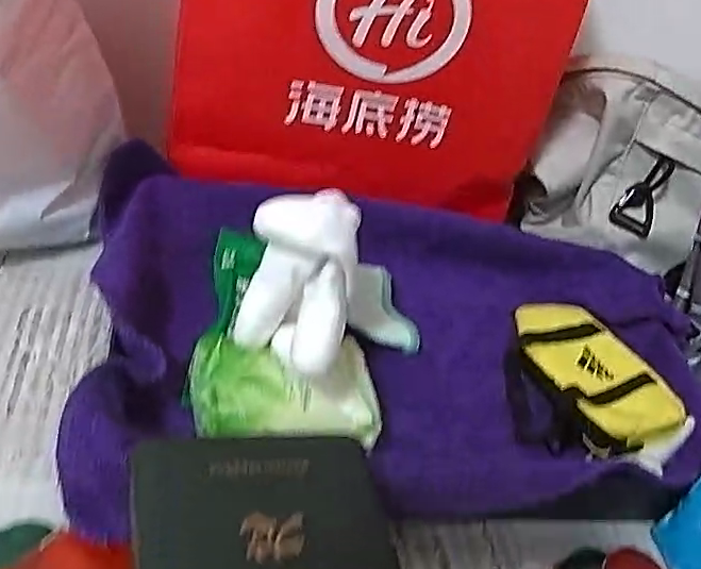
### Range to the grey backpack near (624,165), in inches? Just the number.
17.4

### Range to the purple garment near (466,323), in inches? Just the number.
15.1

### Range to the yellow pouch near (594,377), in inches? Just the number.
13.3

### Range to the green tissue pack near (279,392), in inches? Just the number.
10.2

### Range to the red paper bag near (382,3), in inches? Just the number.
13.4

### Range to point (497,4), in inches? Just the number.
13.8

